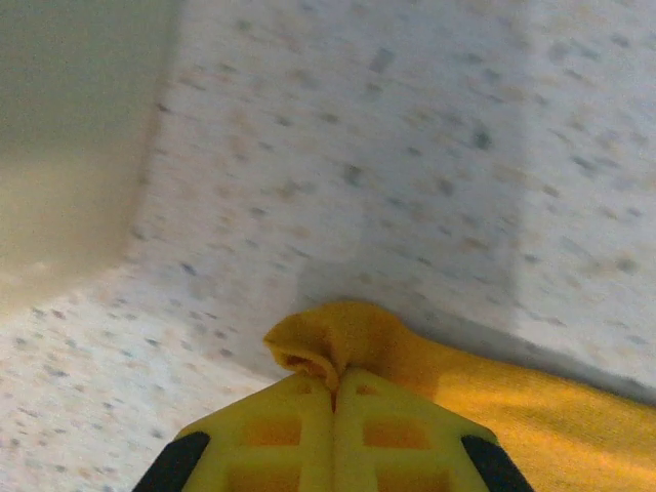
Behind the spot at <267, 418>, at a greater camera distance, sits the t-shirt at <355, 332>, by 2.1 cm.
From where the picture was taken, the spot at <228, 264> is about 9.6 cm away.
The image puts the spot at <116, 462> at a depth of 11.2 cm.
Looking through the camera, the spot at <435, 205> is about 8.5 cm away.
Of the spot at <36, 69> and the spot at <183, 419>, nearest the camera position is the spot at <36, 69>.
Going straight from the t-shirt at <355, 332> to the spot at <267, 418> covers 2.9 cm.
